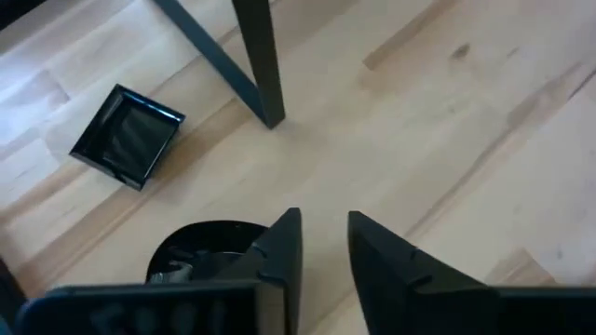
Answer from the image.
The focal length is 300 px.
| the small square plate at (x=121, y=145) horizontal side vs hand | left |
